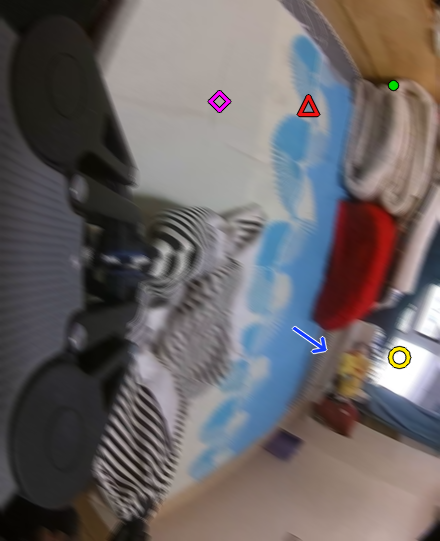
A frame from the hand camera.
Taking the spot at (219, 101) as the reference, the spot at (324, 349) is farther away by 1.128 m.
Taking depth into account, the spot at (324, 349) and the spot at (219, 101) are 1.602 m apart.
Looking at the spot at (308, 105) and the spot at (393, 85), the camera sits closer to the spot at (308, 105).
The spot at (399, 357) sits 1.839 m from the camera.
